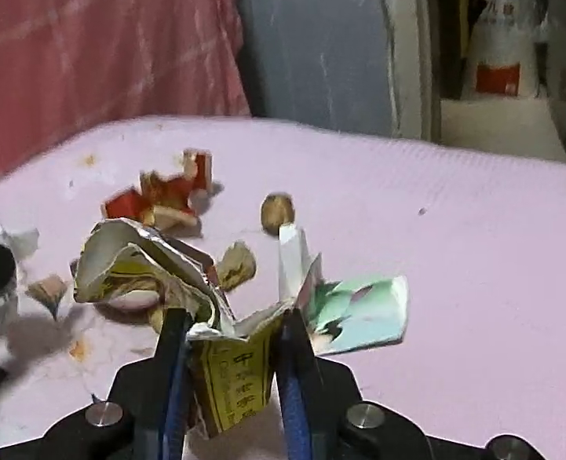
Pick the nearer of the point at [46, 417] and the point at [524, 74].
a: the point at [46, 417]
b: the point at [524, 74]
a

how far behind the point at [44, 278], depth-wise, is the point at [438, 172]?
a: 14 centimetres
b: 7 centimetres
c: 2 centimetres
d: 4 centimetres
d

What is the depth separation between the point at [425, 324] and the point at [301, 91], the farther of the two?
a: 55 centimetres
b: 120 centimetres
a

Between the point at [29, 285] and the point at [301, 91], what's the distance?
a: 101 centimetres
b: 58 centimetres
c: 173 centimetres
b

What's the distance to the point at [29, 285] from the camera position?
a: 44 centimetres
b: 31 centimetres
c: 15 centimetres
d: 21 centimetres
d

